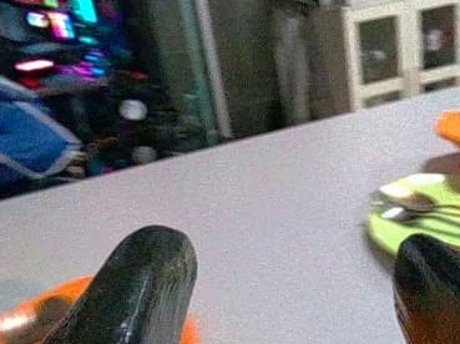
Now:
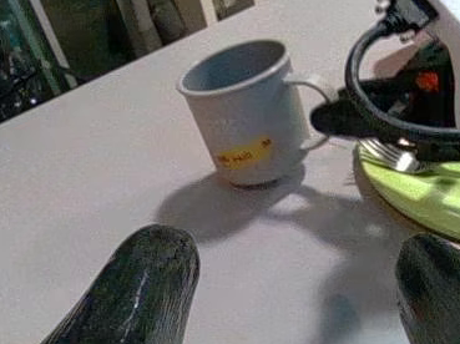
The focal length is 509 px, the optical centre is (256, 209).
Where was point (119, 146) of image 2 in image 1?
[234, 184]
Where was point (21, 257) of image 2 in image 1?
hidden
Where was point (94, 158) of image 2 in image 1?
[215, 188]
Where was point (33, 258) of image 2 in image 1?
hidden
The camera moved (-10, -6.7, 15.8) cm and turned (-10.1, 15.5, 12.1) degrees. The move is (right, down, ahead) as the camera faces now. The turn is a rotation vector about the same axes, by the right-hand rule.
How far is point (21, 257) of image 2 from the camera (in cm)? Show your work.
Match in image 1: hidden, so can't triangulate
Estimated depth ≈ 38.5 cm
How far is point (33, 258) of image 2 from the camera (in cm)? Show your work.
Match in image 1: hidden, so can't triangulate
Estimated depth ≈ 37.9 cm
